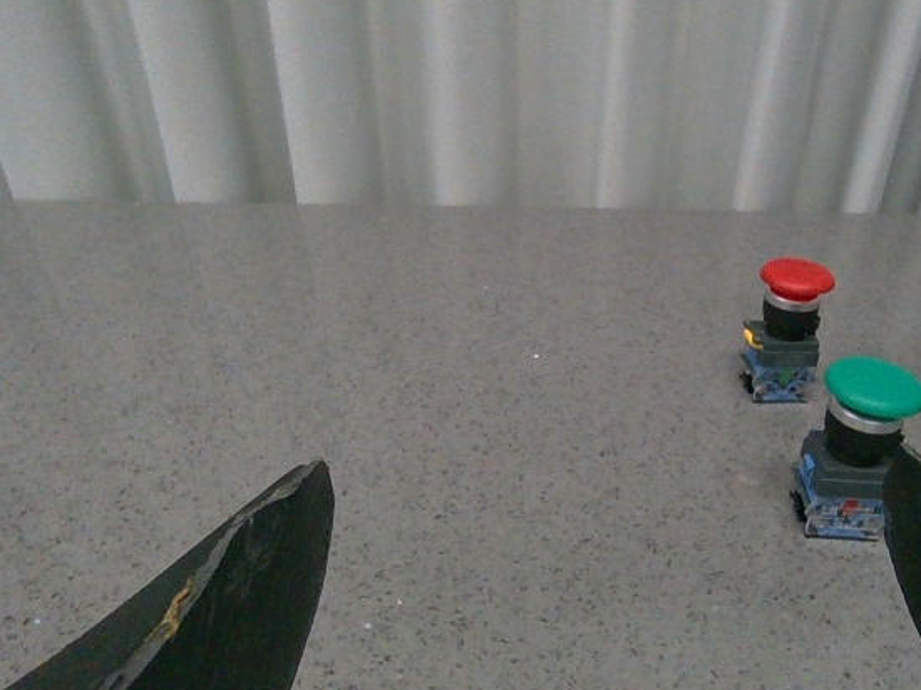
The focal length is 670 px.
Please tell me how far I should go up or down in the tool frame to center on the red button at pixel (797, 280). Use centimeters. 8.1 cm down
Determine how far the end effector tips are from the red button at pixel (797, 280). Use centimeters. 27.9 cm
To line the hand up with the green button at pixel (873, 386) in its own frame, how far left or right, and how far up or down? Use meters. 0.122 m to the right; 0.079 m down
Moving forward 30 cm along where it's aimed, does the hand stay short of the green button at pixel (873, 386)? no
